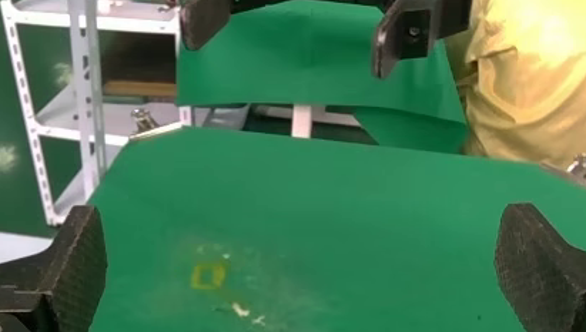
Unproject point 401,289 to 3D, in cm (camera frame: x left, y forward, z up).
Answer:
(-10.2, 59.7, -11.9)

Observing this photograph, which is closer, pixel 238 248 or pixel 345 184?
pixel 238 248

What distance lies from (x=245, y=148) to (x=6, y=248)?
0.333 metres

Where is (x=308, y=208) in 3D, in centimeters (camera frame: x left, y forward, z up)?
(-1.6, 69.9, -4.8)

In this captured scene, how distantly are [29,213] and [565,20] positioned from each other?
1.743 meters

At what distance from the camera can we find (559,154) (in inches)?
59.98

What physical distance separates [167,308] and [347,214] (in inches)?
9.36

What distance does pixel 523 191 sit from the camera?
0.764 metres

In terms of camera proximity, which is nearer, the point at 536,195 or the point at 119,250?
the point at 119,250

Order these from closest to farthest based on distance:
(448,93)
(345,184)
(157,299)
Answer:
(157,299), (345,184), (448,93)

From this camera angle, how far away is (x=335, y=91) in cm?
150.1

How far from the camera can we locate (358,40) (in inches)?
56.00

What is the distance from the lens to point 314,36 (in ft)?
4.649

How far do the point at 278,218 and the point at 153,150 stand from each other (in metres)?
0.204

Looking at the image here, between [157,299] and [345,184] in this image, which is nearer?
[157,299]

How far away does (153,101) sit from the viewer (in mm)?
1918

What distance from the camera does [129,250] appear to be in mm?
612

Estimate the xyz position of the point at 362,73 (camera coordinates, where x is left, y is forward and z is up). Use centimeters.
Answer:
(-16.1, 147.2, 21.6)

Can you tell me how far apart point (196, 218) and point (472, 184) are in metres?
0.342

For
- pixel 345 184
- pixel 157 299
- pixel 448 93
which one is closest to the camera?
pixel 157 299

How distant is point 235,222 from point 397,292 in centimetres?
18.4

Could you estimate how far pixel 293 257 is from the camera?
623mm

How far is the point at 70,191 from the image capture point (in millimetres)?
2028
